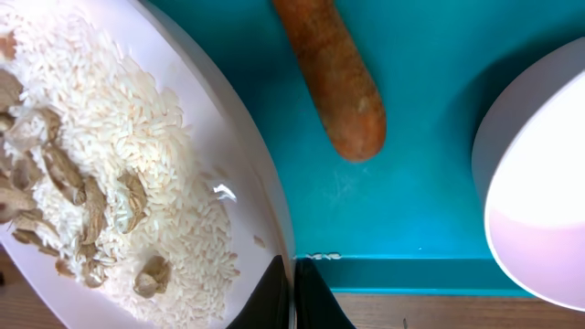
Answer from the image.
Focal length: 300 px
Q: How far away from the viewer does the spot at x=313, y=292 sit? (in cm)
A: 6.8 centimetres
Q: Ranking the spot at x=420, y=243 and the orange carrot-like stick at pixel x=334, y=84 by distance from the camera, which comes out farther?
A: the spot at x=420, y=243
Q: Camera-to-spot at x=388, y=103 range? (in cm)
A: 14.4 centimetres
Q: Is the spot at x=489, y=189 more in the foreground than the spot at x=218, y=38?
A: yep
